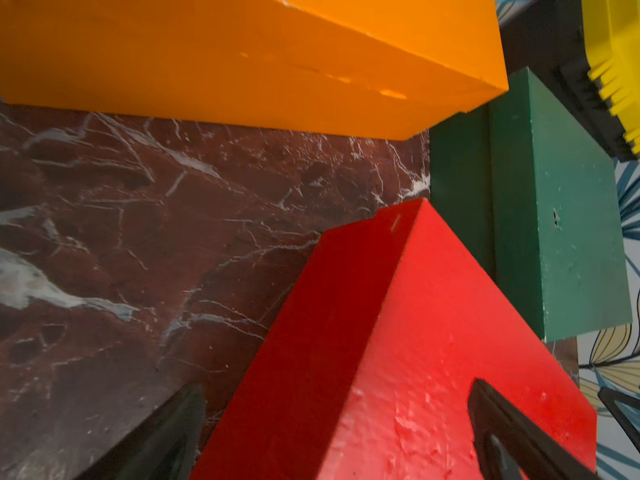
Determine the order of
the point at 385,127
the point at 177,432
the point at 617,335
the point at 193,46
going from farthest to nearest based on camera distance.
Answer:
the point at 617,335 > the point at 385,127 > the point at 193,46 > the point at 177,432

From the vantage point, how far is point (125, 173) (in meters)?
0.184

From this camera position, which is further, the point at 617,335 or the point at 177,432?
the point at 617,335

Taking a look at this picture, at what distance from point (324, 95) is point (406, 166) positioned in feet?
0.554

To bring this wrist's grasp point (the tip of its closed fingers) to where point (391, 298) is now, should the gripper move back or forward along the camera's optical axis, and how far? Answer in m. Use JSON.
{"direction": "forward", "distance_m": 0.040}

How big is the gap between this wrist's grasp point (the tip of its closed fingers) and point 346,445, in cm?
3.5

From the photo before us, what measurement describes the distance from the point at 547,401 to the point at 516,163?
8.08 inches

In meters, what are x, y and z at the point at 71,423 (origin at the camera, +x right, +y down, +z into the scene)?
(-0.140, 0.097, 0.160)

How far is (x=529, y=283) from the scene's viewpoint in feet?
0.783

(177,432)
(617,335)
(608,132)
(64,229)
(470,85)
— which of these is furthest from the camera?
(617,335)

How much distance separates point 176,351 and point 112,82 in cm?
15.6

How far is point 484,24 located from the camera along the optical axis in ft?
0.703

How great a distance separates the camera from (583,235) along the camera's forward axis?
307 millimetres

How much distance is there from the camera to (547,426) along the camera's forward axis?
21.5 cm

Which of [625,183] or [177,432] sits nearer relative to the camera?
[177,432]

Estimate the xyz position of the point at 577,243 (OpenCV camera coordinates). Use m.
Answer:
(0.295, 0.003, 0.291)

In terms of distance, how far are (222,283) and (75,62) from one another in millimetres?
139

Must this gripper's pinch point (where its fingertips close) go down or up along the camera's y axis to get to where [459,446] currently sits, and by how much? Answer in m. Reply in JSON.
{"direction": "down", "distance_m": 0.061}

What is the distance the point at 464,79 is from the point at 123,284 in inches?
10.83

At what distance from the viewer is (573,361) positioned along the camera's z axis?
0.556 m

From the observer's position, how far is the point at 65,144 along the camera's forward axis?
6.69 inches

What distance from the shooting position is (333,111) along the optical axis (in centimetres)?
22.2

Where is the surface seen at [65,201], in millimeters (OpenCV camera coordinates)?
(-150, -22, 168)

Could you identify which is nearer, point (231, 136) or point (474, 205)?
point (231, 136)

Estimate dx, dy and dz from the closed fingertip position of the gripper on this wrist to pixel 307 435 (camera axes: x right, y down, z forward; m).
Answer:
(-0.011, 0.032, 0.026)

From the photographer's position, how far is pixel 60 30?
117 millimetres

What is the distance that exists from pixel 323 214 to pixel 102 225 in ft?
0.533
